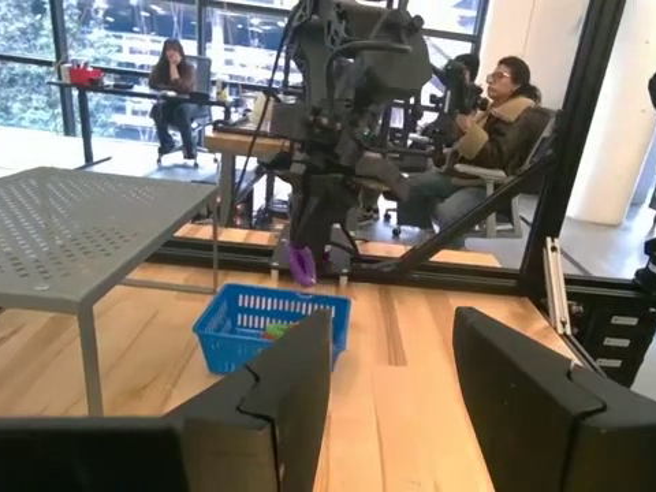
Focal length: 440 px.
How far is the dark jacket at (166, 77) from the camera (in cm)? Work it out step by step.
True size ≈ 35.8 cm
Opposite edges: (149, 77), (194, 77)
Apparent size = 194 - 149 = 45 px
Depth = focal length * true size / apparent size = 440 * 35.8 / 45 = 350.0 cm
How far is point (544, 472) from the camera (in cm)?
6.6
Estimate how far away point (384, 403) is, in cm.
45.3
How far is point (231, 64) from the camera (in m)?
3.66
